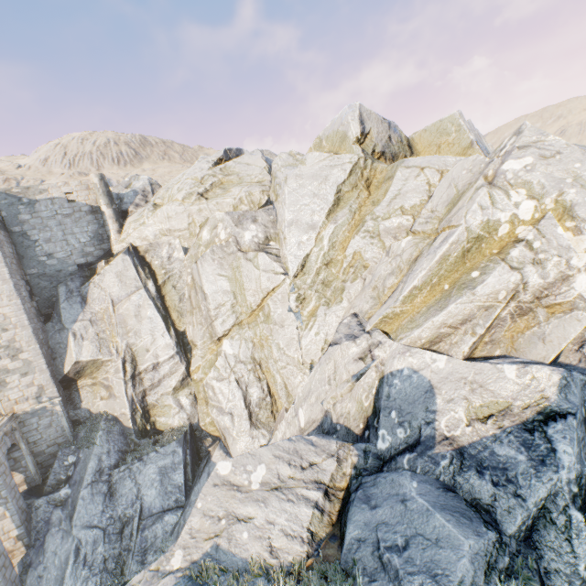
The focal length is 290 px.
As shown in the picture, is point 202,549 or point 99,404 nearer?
point 202,549

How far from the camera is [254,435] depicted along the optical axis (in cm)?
1460

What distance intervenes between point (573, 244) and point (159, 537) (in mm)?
20591

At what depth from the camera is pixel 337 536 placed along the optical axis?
18.9ft

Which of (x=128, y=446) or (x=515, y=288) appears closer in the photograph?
(x=515, y=288)

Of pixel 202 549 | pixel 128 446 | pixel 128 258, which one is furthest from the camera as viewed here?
pixel 128 258

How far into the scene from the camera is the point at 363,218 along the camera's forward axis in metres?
14.8

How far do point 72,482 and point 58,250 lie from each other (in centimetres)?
1542

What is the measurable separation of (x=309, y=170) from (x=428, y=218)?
7.91 m

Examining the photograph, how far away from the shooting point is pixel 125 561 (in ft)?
47.8

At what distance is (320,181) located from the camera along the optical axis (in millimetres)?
15859

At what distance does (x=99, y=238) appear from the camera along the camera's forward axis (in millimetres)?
22562

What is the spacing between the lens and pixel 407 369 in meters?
7.66

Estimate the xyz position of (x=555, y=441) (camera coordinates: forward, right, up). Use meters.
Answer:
(4.66, 4.17, -2.36)

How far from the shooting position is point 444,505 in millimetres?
5000

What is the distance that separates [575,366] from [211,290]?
15729 millimetres

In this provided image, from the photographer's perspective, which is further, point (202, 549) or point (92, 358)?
point (92, 358)

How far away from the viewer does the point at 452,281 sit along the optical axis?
8.62 m

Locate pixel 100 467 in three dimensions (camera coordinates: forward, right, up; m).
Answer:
(17.12, -11.27, -10.19)

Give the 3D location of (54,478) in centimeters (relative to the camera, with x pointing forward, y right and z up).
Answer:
(1789, -1456, -1132)

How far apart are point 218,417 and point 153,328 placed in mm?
7786

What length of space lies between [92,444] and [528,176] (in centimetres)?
2448

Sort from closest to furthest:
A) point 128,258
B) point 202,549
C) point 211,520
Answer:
point 202,549
point 211,520
point 128,258
